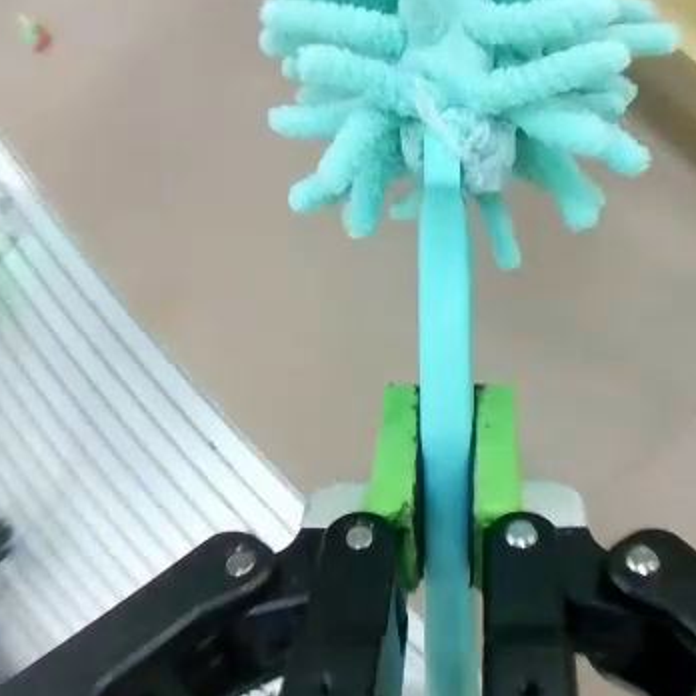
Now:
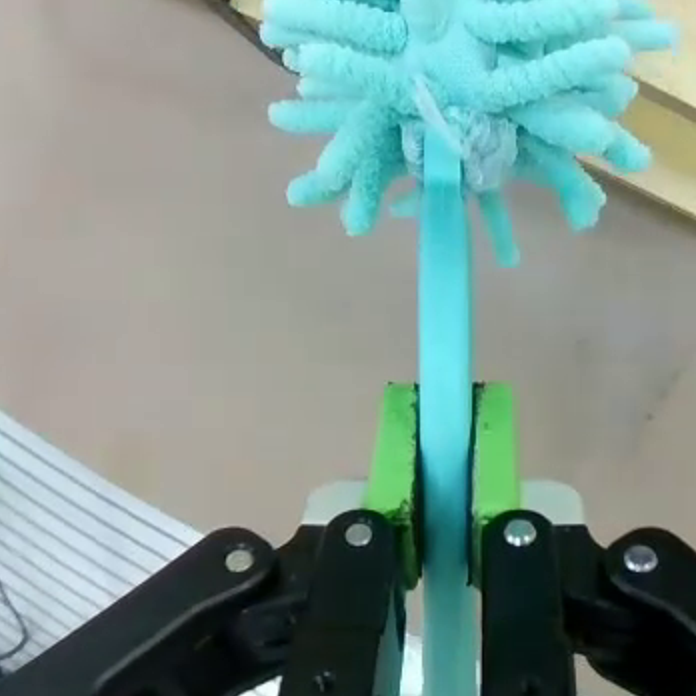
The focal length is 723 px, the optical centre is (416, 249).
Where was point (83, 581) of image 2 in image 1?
[44, 443]
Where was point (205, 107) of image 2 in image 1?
hidden
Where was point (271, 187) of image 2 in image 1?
hidden
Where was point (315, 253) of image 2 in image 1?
hidden
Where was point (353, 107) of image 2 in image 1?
moved
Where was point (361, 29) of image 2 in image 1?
moved
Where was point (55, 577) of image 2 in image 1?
[19, 430]
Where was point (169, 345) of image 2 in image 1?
[256, 198]
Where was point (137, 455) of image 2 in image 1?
[177, 295]
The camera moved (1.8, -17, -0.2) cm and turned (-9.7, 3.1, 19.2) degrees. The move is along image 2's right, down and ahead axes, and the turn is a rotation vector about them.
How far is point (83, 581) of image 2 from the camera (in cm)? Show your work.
Match in image 1: (44, 443)
Lens distortion: too large to triangulate
Depth ~ 74.8 cm
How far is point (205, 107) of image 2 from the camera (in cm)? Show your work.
Match in image 1: hidden, so can't triangulate
Depth ~ 57.6 cm
